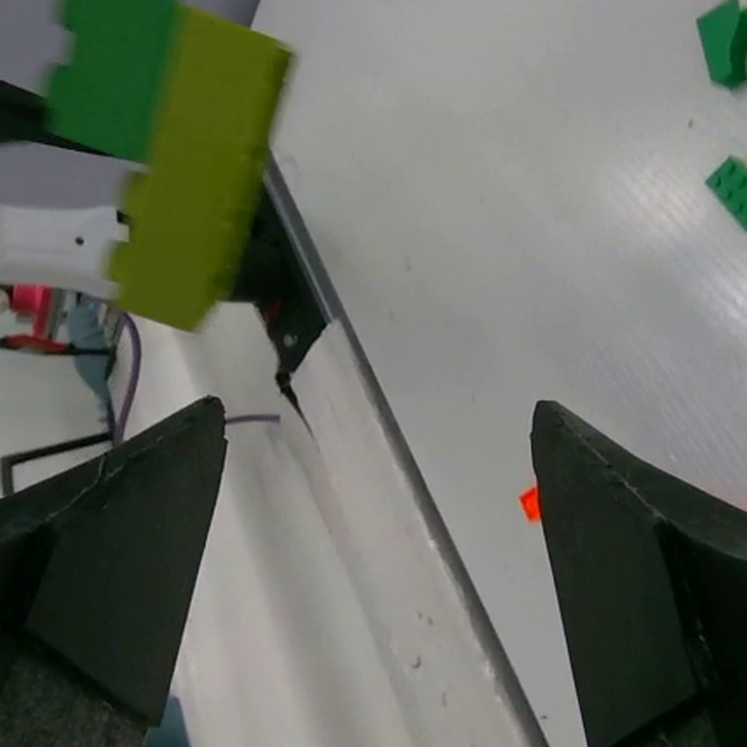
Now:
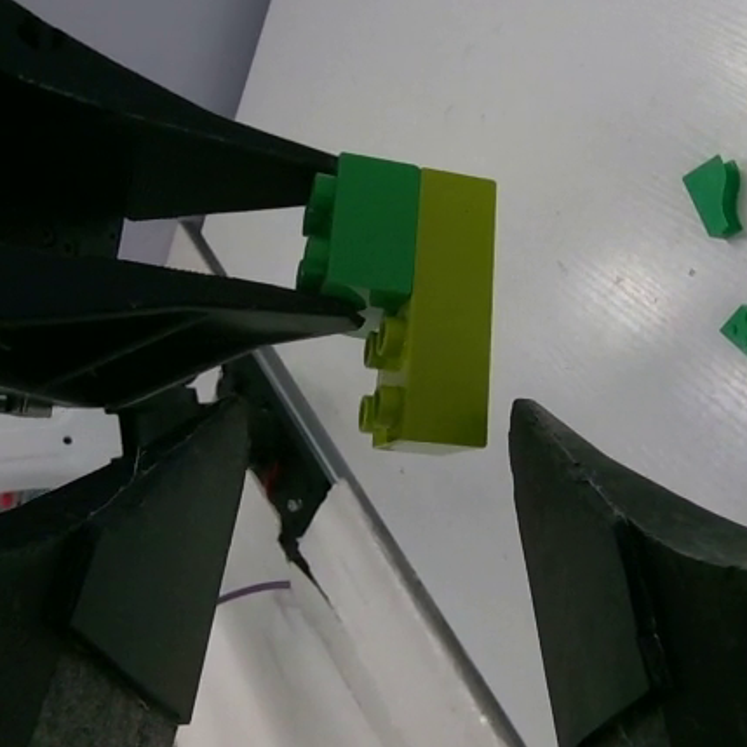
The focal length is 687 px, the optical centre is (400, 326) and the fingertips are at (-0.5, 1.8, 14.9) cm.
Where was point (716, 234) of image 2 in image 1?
[719, 81]
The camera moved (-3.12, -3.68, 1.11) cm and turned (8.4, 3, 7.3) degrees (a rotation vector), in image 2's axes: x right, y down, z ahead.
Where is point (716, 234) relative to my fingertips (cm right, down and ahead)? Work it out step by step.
In image 1: (719, 81)
Lens distortion: small
With the camera's turn undone = (719, 81) rotated by (-8.4, -3, -7.3) degrees = (639, 160)
Parallax in x = 639 - 716 = -77 px
Pixels from centre = 639 - 400 = 239 px
Depth = (focal length * move right - pixels from centre * move ahead) / parallax = (687 * (-3.12) - 239 * 1.11) / (-77) = (-2143.44 - 265.29) / (-77) = -2408.73 / (-77) = 31.3 cm
Right of the camera: about 14.5 cm
Down from the camera: about -4.2 cm
Offset = (right, down, depth) - fingertips = (14.5, -4.2, 31.3) - (-0.5, 1.8, 14.9) = (15.0, -6.0, 16.4) cm
Between the fingers? no
